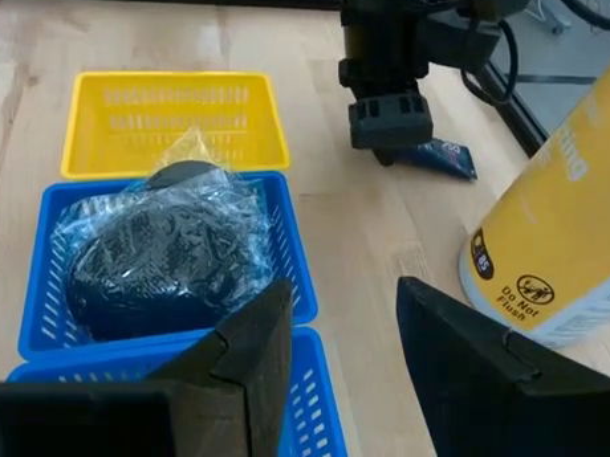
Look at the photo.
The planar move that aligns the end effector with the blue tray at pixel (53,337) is 144 mm to the left and 83 mm down.
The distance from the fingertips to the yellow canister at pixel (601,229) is 188 mm.
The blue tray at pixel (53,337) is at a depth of 230 mm.
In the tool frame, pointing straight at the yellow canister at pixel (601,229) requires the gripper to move down.
